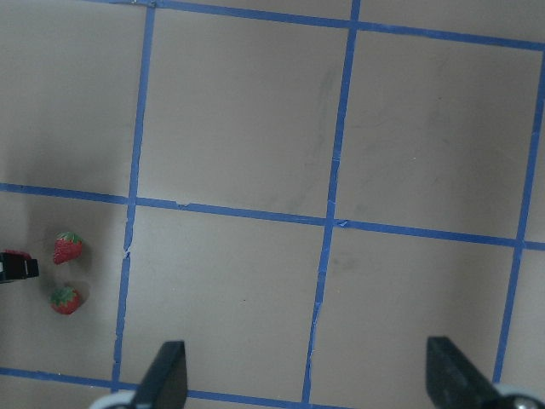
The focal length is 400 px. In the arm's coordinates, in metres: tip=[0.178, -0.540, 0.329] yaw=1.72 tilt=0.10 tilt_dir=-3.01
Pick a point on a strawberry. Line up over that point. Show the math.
Strawberry: pixel (69, 244)
Spot straight below the gripper: (286, 251)
Offset right in the image ≈ -0.254 m
Offset up in the image ≈ 0.017 m
Image right, in the arm's axes = (cos(yaw), sin(yaw)) = (cos(1.72), sin(1.72)) = (-0.149, 0.989)
Image up, in the arm's axes = (-sin(yaw), cos(yaw)) = (-0.989, -0.149)
Move = offset right * image right + offset up * image up = -0.254 * (-0.149, 0.989) + 0.017 * (-0.989, -0.149) = (0.021, -0.254) m
Goal = tip + move = (0.178, -0.540) + (0.021, -0.254) = (0.199, -0.794) m
Length of the move = sqrt(0.021^2 + (-0.254)^2) = 0.255 m
Lined up before moving (within 0.02 m)? 0.255 >= 0.02, so no
